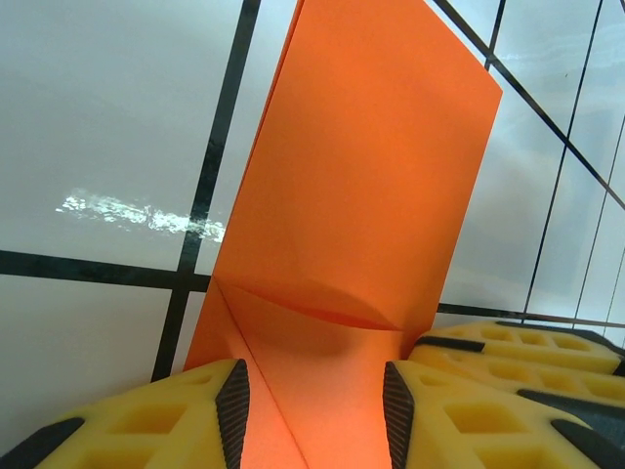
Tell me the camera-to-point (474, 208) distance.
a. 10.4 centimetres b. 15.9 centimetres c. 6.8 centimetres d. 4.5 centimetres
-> b
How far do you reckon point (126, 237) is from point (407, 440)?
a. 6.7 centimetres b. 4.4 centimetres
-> a
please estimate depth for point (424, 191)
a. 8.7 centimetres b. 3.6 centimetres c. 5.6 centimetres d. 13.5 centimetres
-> d
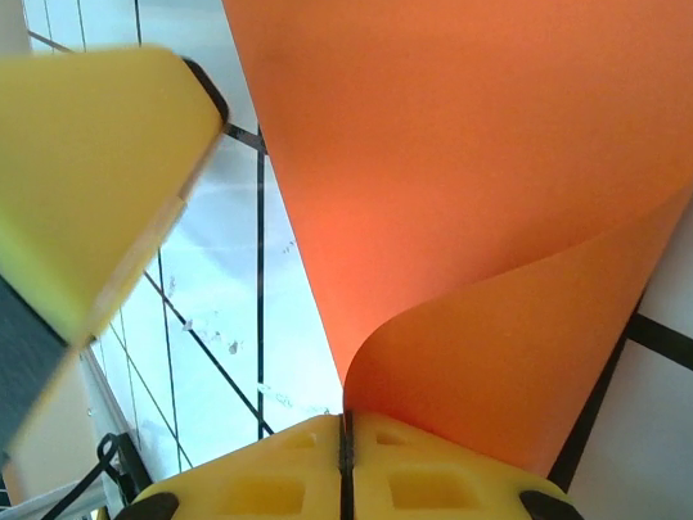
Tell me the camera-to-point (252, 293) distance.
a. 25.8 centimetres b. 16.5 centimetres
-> b
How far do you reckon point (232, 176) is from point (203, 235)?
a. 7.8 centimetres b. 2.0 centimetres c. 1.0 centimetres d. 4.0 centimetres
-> d
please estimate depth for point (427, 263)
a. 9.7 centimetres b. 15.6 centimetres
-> a
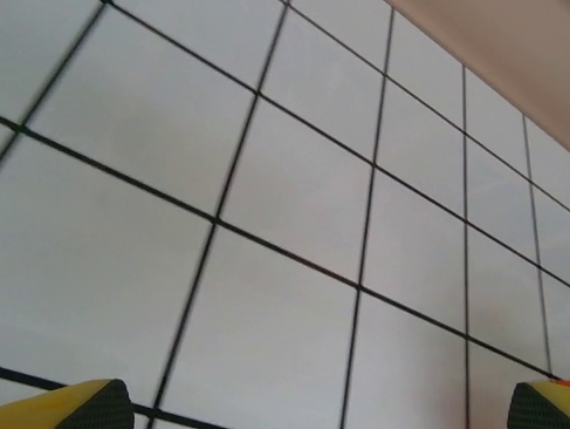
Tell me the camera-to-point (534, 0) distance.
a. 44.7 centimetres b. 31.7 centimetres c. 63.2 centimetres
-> a
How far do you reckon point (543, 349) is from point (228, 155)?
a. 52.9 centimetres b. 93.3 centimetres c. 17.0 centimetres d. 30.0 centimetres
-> d
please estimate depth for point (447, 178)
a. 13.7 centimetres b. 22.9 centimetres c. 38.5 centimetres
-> c
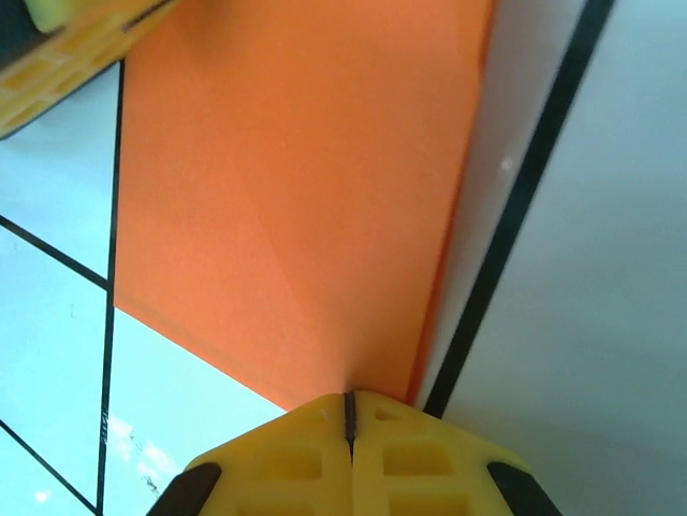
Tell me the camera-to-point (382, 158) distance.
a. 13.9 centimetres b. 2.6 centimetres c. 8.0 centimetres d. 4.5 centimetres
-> c
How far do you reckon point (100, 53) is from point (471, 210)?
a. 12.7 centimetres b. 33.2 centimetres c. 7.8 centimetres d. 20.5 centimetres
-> c
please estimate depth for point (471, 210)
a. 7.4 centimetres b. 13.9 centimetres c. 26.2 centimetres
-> a
